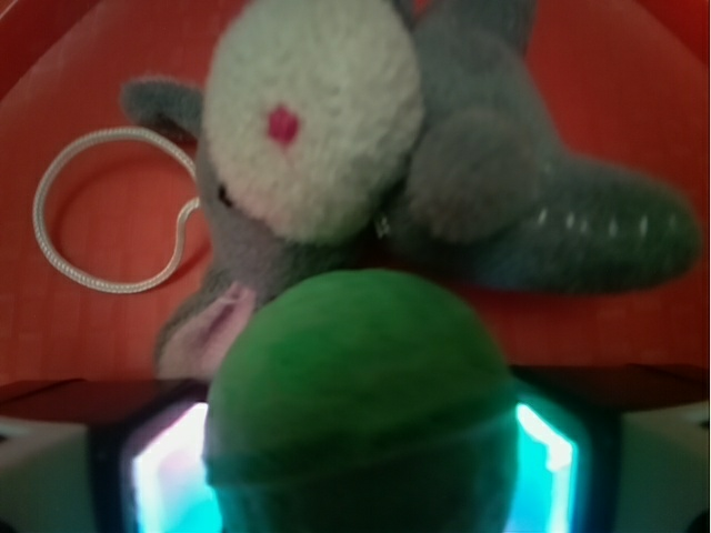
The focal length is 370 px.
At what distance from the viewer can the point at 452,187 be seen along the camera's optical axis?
0.035 meters

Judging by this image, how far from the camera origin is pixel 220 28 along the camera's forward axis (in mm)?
81

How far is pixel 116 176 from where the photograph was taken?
0.075m

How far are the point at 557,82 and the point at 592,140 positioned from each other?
1.5 centimetres

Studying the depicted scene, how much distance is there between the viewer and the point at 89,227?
0.073 metres

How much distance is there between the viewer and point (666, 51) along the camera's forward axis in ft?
0.251

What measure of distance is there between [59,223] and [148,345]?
0.033 m

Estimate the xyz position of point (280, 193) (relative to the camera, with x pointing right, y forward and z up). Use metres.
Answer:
(-0.006, 0.038, 0.008)

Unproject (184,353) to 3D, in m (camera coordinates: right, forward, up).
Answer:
(-0.025, 0.060, -0.013)

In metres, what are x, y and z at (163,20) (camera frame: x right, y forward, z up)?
(-0.041, 0.082, 0.060)

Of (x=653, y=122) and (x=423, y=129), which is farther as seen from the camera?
(x=653, y=122)

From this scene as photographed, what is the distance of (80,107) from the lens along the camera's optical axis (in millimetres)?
79

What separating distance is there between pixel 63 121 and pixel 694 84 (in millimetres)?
148

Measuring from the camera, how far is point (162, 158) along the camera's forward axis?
2.94 inches

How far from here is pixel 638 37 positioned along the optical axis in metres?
0.077

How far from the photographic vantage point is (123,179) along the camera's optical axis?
0.074 m

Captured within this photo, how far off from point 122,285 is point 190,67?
50mm

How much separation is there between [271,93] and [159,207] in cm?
4.9

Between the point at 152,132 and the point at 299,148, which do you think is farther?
the point at 152,132

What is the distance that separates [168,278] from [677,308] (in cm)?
10.0

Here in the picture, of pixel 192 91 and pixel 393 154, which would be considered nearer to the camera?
pixel 393 154
